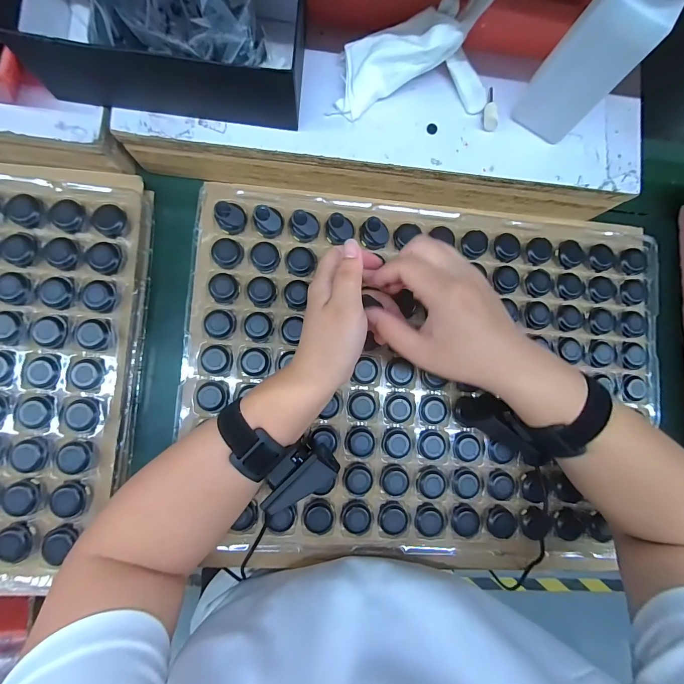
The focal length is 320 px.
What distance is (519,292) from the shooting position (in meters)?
0.356

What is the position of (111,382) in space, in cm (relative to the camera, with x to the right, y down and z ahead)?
(-21.1, 3.7, 29.4)

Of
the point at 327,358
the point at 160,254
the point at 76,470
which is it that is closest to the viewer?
the point at 327,358

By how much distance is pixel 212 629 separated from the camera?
240 millimetres

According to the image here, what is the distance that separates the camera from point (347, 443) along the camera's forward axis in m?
0.324

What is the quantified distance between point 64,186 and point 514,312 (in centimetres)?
46.4

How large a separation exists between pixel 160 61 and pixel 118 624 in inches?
15.45

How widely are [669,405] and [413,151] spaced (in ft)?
1.373

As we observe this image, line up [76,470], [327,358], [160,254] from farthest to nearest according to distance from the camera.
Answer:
1. [160,254]
2. [76,470]
3. [327,358]

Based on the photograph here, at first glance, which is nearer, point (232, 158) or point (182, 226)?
point (232, 158)

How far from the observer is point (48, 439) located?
0.283 meters

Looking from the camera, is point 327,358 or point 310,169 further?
point 310,169

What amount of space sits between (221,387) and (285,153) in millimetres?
228

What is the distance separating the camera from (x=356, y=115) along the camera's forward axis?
0.290 meters

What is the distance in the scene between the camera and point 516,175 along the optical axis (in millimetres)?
307

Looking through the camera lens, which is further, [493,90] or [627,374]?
[627,374]

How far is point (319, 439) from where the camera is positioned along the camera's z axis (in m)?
0.319

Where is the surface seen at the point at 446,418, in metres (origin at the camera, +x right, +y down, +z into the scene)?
(0.109, 0.080, 0.335)

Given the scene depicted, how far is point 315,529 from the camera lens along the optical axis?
1.022 feet

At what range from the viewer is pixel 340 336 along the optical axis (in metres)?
0.238

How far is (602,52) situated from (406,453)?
0.360 m

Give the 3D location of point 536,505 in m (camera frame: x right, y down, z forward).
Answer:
(0.201, 0.169, 0.331)

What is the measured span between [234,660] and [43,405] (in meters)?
0.257
